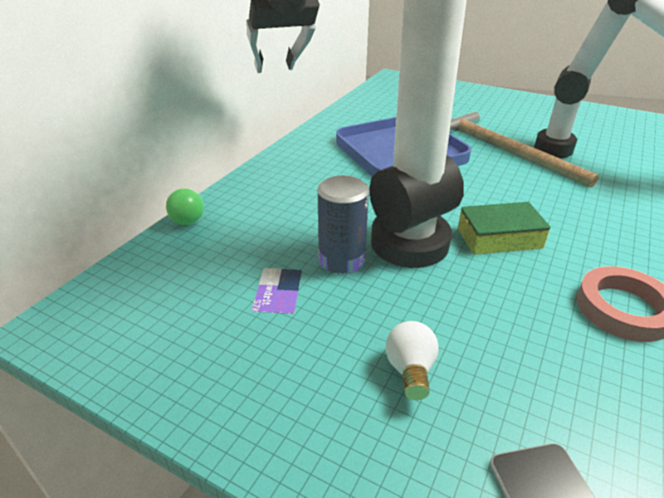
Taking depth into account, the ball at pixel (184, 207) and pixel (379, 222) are 29.0 centimetres apart.
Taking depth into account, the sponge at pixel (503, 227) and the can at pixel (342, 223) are 24.2 centimetres apart.
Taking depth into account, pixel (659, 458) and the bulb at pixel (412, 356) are 24.5 centimetres apart.
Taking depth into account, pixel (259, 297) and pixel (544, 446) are 36.4 centimetres apart.
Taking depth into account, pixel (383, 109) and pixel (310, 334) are 72.6 centimetres apart.
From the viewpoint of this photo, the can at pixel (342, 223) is 62.4 centimetres away.
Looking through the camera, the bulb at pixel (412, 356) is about 50.6 centimetres away.
